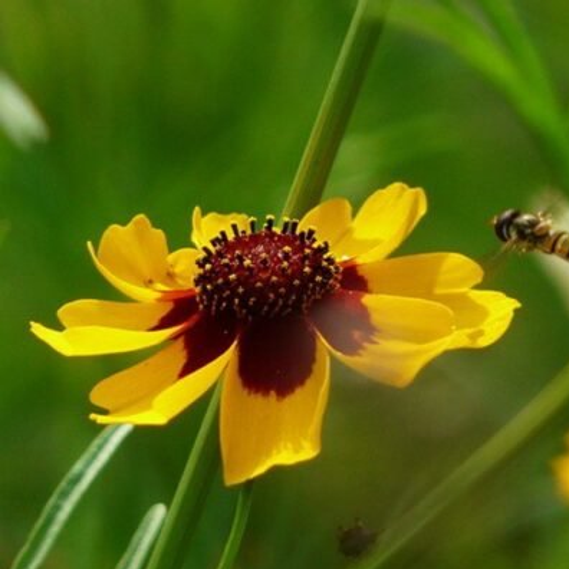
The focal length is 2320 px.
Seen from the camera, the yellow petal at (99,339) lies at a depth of 6.2 in.
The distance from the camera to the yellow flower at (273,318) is 6.5 in.
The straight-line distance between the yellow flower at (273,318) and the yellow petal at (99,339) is 0.5 in.
